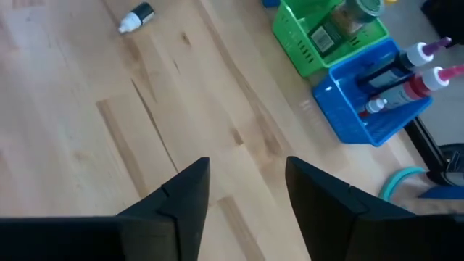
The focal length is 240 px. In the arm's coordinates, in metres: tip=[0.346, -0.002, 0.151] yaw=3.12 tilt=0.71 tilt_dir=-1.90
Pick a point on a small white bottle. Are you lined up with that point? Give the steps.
Small white bottle: pixel (141, 14)
Where the gripper would land if lowered straight down: (202, 190)
Offset right in the picture: about -0.086 m
Offset up in the picture: about 0.198 m
Picture right, in the arm's axes = (cos(yaw), sin(yaw)) = (cos(3.12), sin(3.12)) = (-1.000, 0.022)
Picture up, in the arm's axes = (-sin(yaw), cos(yaw)) = (-0.022, -1.000)
Move = offset right * picture right + offset up * picture up = -0.086 * (-1.000, 0.022) + 0.198 * (-0.022, -1.000) = (0.082, -0.200) m
Goal = tip + move = (0.346, -0.002) + (0.082, -0.200) = (0.428, -0.202) m
Length of the move = sqrt(0.082^2 + (-0.200)^2) = 0.216 m
Lined up (within 0.02 m)? 0.216 >= 0.02, so no
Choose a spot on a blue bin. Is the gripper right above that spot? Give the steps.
Blue bin: pixel (338, 95)
Where the gripper would land if lowered straight down: (202, 190)
Offset right in the picture: about 0.160 m
Offset up in the picture: about 0.116 m
Picture right, in the arm's axes = (cos(yaw), sin(yaw)) = (cos(3.12), sin(3.12)) = (-1.000, 0.022)
Picture up, in the arm's axes = (-sin(yaw), cos(yaw)) = (-0.022, -1.000)
Move = offset right * picture right + offset up * picture up = 0.160 * (-1.000, 0.022) + 0.116 * (-0.022, -1.000) = (-0.163, -0.112) m
Goal = tip + move = (0.346, -0.002) + (-0.163, -0.112) = (0.183, -0.114) m
Length of the move = sqrt((-0.163)^2 + (-0.112)^2) = 0.198 m
Lined up (within 0.02 m)? 0.198 >= 0.02, so no
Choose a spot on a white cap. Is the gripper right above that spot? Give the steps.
White cap: pixel (417, 57)
Where the gripper would land if lowered straight down: (202, 190)
Offset right in the picture: about 0.255 m
Offset up in the picture: about 0.163 m
Picture right, in the arm's axes = (cos(yaw), sin(yaw)) = (cos(3.12), sin(3.12)) = (-1.000, 0.022)
Picture up, in the arm's axes = (-sin(yaw), cos(yaw)) = (-0.022, -1.000)
Move = offset right * picture right + offset up * picture up = 0.255 * (-1.000, 0.022) + 0.163 * (-0.022, -1.000) = (-0.259, -0.157) m
Goal = tip + move = (0.346, -0.002) + (-0.259, -0.157) = (0.087, -0.159) m
Length of the move = sqrt((-0.259)^2 + (-0.157)^2) = 0.303 m
Lined up (within 0.02 m)? 0.303 >= 0.02, so no
